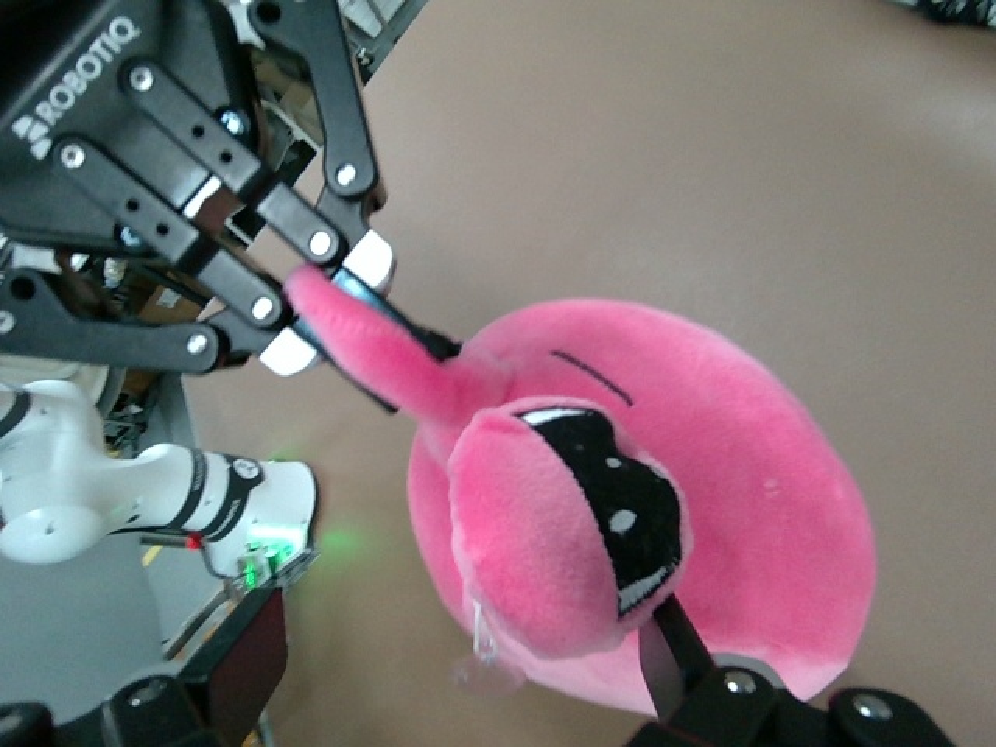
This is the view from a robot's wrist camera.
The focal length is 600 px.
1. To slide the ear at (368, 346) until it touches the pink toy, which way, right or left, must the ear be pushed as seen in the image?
right
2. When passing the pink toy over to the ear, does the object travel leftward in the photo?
yes
